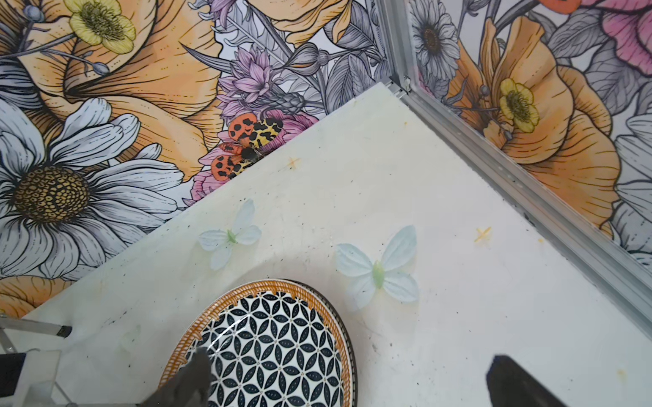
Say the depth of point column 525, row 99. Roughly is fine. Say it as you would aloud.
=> Two hundred ninety-four millimetres.
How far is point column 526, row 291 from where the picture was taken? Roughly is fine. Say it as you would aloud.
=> Two hundred sixty-eight millimetres.
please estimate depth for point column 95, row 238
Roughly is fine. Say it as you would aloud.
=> Five hundred thirty millimetres.
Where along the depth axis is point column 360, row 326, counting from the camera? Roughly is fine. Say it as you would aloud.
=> Three hundred seventeen millimetres.
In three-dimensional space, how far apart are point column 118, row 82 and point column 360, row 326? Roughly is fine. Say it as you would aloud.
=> Four hundred twenty-four millimetres.
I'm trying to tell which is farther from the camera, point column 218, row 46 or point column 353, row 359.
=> Point column 218, row 46.
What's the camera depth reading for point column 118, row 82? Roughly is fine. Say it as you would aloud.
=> Three hundred ninety-nine millimetres.
